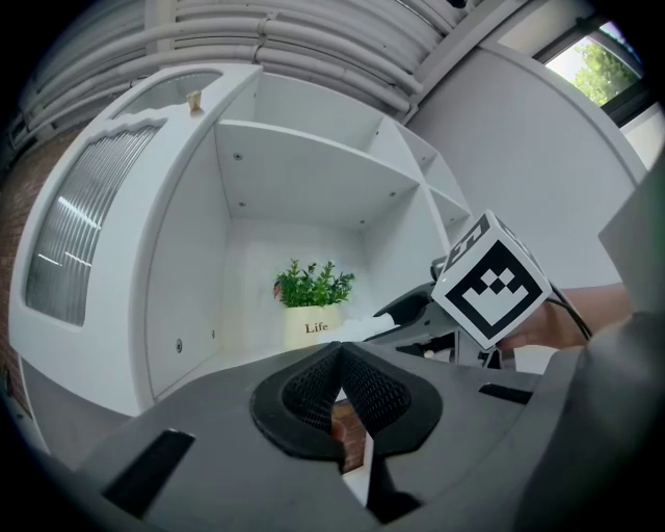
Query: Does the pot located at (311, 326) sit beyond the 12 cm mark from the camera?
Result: Yes
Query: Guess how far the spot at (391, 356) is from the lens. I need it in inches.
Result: It's about 3.1 in away.
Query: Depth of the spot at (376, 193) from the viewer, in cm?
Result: It's roughly 32.5 cm from the lens.
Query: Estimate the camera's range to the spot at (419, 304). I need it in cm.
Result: The depth is 19.0 cm.
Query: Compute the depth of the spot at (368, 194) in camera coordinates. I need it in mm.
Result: Its depth is about 328 mm.
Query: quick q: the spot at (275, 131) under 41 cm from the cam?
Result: Yes
